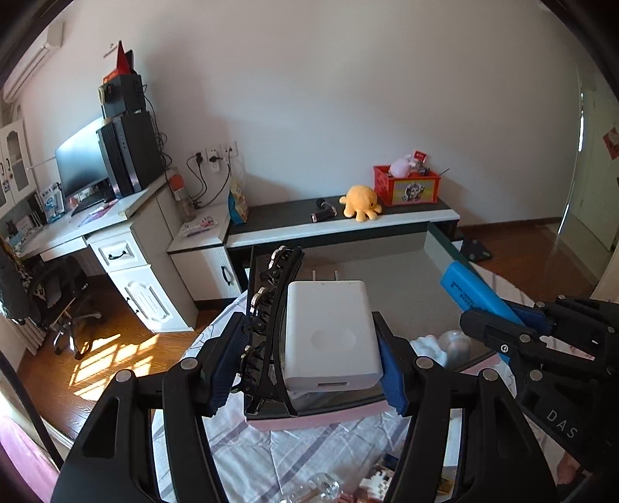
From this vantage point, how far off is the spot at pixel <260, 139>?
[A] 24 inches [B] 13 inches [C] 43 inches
C
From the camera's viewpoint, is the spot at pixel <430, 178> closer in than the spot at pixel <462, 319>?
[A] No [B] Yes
A
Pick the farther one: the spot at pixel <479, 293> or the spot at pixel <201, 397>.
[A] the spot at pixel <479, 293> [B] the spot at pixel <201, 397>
A
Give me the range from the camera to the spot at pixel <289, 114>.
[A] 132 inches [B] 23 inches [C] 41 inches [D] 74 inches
C
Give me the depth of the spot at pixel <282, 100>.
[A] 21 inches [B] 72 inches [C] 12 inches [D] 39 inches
D
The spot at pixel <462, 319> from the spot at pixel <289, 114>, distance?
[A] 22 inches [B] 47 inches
B
